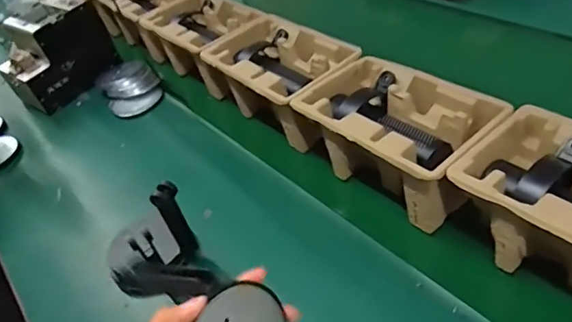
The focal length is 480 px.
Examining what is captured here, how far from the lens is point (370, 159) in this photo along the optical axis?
61.3cm

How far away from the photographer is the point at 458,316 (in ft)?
1.51

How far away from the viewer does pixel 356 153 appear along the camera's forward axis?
2.042 feet

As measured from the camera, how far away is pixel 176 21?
2.806 feet

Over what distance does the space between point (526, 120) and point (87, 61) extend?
30.47 inches

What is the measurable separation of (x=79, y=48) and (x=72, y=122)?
0.14 m

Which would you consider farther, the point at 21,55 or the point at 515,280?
the point at 21,55

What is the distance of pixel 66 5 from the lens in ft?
3.00

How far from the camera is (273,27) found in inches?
30.40

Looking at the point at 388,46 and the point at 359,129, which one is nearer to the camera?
the point at 359,129

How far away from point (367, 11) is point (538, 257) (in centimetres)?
79.0

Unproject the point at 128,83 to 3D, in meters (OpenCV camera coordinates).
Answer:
(-0.285, -0.141, 0.875)

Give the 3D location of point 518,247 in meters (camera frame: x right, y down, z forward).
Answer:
(0.221, 0.082, 0.452)

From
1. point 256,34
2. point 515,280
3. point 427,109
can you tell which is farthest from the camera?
point 256,34

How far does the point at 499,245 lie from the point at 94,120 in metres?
0.70

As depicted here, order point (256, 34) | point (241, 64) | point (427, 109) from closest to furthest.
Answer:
point (427, 109) < point (241, 64) < point (256, 34)

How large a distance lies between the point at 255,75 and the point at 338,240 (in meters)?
0.26

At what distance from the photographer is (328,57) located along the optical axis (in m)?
0.68

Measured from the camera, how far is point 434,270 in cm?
54.0

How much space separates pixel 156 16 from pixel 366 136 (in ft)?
1.78

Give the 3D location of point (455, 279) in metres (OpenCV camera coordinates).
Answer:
(0.187, 0.130, 0.525)

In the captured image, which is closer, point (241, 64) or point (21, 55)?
point (241, 64)

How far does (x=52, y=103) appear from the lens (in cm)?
90.0
